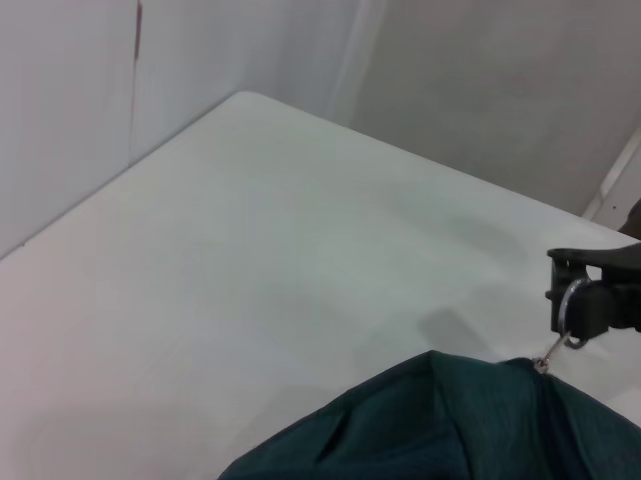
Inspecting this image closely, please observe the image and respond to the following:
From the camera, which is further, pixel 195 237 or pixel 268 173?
pixel 268 173

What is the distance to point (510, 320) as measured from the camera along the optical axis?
1.711 feet

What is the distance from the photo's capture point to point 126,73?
480 mm

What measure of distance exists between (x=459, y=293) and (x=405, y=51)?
94.8cm

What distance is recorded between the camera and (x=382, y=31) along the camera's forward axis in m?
1.34

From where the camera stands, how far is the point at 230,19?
623 mm

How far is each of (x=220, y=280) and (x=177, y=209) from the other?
0.09 meters

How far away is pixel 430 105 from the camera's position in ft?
4.63

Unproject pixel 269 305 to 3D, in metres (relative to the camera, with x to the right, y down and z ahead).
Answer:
(-0.034, 0.048, 0.464)

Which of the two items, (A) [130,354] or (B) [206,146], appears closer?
(A) [130,354]

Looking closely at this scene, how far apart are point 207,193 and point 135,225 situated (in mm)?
82

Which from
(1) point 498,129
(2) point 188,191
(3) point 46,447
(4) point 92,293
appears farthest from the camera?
(1) point 498,129

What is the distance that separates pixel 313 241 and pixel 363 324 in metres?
0.10

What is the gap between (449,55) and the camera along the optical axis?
52.67 inches

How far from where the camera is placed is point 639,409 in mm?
478

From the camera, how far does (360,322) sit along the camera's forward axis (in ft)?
1.55

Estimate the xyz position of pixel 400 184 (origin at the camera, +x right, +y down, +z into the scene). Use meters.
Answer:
(0.092, -0.063, 0.653)

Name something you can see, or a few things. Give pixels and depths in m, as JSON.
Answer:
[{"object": "pale wall", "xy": [481, 81], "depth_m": 1.355}]
